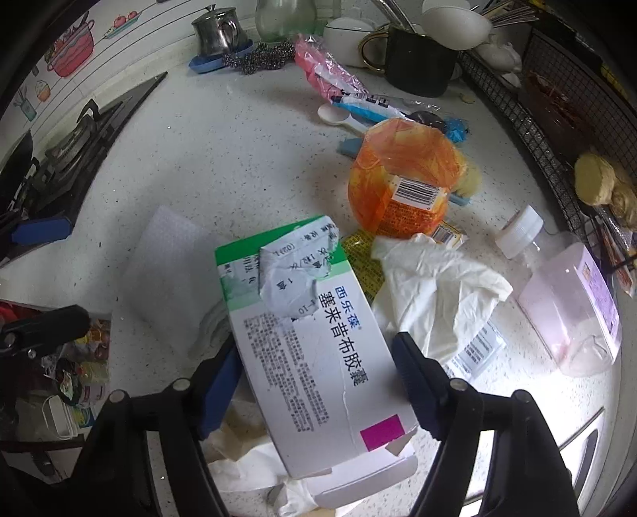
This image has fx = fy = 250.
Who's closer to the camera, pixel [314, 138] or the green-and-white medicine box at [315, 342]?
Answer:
The green-and-white medicine box at [315, 342].
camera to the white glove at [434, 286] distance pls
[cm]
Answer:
Roughly 10.8cm.
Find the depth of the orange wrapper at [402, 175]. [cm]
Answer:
Roughly 10.5cm.
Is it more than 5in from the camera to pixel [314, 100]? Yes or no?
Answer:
Yes.
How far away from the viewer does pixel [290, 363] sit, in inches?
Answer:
Roughly 3.4in.
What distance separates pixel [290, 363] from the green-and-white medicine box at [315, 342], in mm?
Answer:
Roughly 13mm.
